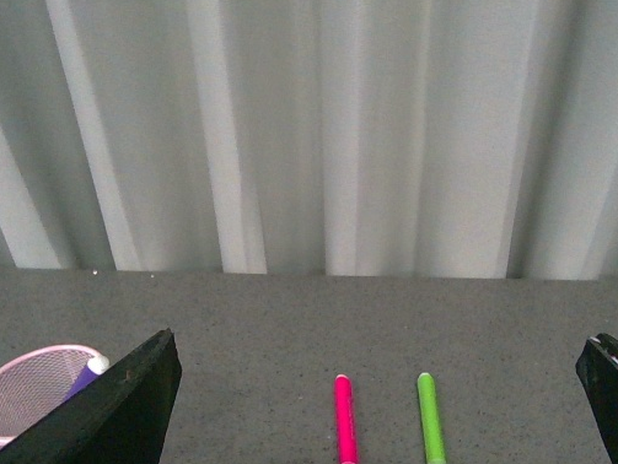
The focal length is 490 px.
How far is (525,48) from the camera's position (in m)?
0.482

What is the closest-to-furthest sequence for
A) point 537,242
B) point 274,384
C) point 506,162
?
1. point 274,384
2. point 506,162
3. point 537,242

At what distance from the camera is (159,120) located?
1.973 ft

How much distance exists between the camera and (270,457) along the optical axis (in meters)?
0.413

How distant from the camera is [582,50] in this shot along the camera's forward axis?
19.97 inches

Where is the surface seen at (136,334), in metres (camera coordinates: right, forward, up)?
(-0.194, 0.560, -0.116)

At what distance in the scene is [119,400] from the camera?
78 mm

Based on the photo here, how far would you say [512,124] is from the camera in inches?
20.60

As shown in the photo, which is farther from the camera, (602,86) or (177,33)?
(177,33)

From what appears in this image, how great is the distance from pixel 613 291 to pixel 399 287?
27.2cm

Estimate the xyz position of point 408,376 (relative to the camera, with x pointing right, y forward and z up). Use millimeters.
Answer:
(101, 486, -146)

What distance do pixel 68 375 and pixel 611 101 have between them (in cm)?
58.2

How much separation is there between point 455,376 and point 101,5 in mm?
522

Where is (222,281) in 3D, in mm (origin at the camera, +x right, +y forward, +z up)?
(-112, 648, -66)

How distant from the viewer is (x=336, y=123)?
1.860 feet

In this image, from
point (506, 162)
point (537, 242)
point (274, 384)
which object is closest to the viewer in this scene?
point (274, 384)

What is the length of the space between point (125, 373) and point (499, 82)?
0.519 metres

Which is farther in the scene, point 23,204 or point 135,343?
point 23,204

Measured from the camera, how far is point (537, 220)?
62.4 centimetres

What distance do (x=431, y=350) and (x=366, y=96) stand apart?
0.941 ft

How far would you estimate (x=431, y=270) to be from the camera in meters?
0.667

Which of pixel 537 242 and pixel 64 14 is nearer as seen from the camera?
pixel 64 14

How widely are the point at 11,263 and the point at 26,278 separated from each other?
3.15 inches
